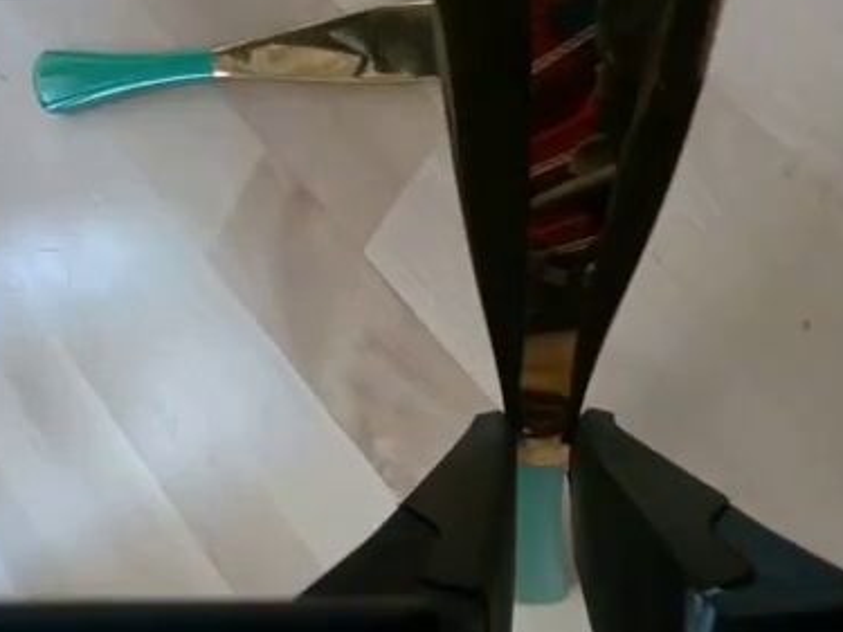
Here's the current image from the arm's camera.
Prompt: If a left-to-right scan line sweeps across the photo, does it pass the gripper after or before the teal handle at [79, 77]?
Response: After

Prompt: Suppose the teal handle at [79, 77] stays put and the gold blade at [369, 48] gets nudged toward it. Seen from the camera, does the gold blade at [369, 48] slide left or right?
Response: Left

